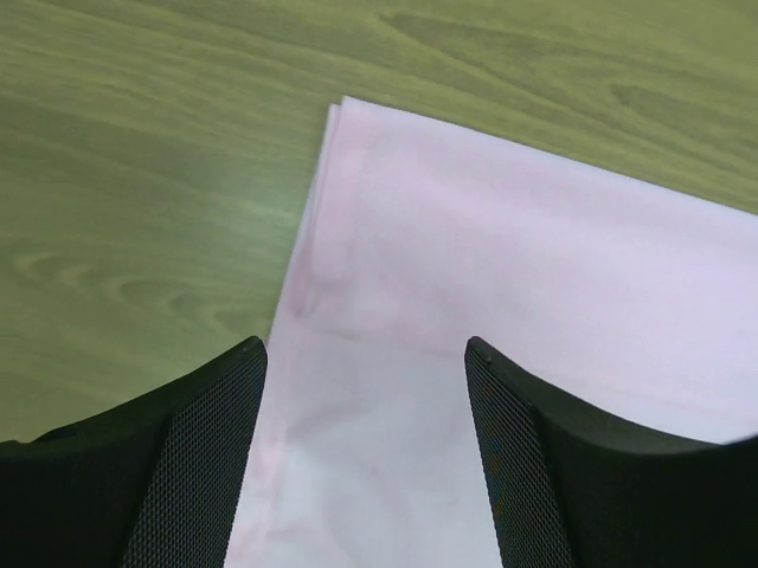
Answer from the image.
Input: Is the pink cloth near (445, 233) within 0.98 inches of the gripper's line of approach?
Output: No.
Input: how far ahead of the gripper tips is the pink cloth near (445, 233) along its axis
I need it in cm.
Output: 9.3 centimeters.
